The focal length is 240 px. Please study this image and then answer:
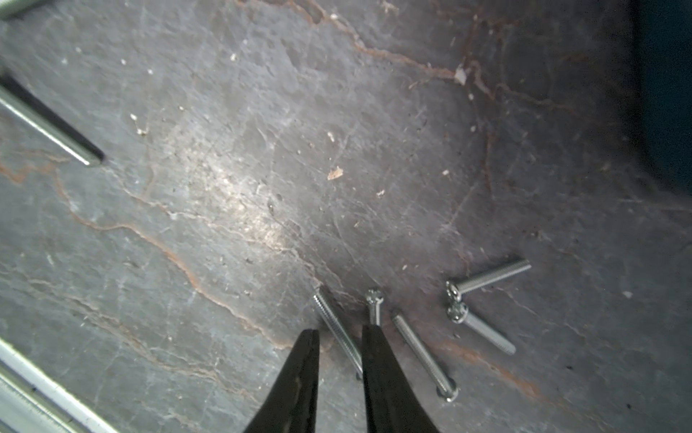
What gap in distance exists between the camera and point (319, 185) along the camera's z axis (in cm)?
9.5

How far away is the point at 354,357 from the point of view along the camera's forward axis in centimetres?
11.0

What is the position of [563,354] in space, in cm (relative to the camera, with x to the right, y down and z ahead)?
(10.1, 6.1, 11.0)

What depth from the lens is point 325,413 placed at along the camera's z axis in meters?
0.118

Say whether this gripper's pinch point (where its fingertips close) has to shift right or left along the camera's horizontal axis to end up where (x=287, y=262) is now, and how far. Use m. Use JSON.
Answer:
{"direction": "left", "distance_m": 0.023}

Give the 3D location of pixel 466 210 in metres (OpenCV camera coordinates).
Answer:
(0.050, 0.000, 0.097)

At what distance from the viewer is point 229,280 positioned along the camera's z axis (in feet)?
0.342

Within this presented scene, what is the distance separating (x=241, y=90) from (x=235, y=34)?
0.056 ft

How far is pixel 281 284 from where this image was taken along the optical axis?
0.104 metres

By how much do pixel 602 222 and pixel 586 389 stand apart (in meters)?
0.076

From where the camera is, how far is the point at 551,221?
0.319 feet

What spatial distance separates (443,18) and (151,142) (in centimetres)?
11.5

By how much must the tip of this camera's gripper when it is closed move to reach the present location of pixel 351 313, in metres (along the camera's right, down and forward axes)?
(0.004, -0.008, 0.011)

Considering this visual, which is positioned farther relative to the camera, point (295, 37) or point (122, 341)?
point (122, 341)

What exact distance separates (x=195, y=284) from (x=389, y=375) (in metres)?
0.086

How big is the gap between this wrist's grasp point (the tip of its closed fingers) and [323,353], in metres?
0.021

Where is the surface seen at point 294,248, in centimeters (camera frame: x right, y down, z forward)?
(-1.9, 1.5, 10.1)

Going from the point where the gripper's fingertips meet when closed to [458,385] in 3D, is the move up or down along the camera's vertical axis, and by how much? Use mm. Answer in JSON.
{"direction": "down", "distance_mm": 26}

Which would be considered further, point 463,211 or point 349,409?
point 349,409

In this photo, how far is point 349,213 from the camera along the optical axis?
3.84 inches

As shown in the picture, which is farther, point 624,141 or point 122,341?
point 122,341

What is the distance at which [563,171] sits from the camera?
0.093m

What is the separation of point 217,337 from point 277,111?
0.096 metres

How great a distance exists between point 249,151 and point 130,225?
0.059m

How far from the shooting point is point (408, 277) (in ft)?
0.337
